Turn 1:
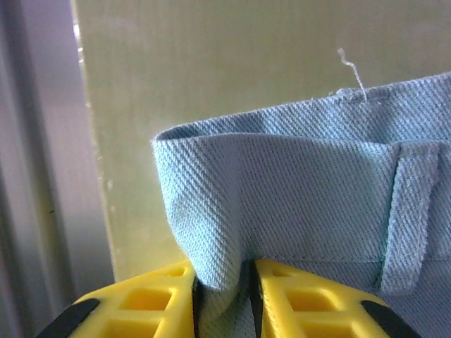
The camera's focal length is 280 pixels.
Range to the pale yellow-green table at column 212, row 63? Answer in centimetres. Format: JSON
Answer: {"answer_cm": 8.1}
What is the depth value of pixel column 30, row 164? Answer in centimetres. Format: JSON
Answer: {"answer_cm": 10.0}
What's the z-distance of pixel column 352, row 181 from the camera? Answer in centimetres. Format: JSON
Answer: {"answer_cm": 8.1}
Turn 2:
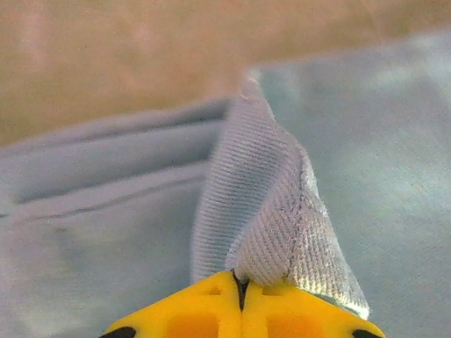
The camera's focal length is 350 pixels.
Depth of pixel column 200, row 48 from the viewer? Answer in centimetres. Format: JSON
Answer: {"answer_cm": 15.5}
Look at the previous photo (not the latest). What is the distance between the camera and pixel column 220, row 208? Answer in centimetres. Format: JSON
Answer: {"answer_cm": 6.9}
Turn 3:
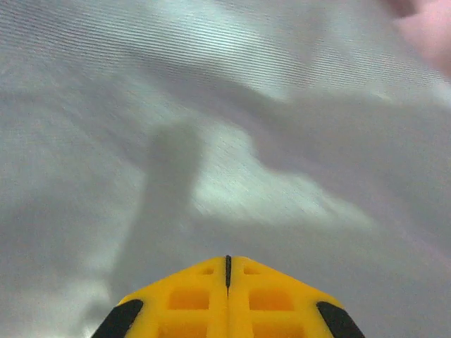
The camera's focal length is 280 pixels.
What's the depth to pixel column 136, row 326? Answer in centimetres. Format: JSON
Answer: {"answer_cm": 5.4}
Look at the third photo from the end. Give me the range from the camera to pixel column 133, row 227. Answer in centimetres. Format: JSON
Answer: {"answer_cm": 9.0}
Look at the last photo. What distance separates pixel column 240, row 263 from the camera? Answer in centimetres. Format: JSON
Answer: {"answer_cm": 8.4}
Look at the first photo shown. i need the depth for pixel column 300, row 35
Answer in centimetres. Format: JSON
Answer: {"answer_cm": 8.1}
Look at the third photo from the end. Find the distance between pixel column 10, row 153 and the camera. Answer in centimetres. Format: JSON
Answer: {"answer_cm": 9.8}
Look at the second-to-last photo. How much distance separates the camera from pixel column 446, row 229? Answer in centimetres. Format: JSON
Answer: {"answer_cm": 12.9}
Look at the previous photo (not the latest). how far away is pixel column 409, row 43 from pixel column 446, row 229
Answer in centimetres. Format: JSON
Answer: {"answer_cm": 7.7}
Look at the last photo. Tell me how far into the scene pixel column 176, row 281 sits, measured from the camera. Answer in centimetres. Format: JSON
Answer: {"answer_cm": 7.3}
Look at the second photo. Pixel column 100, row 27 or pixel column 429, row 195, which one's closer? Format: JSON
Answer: {"answer": "pixel column 429, row 195"}
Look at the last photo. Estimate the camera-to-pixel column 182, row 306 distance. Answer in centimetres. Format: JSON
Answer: {"answer_cm": 7.2}
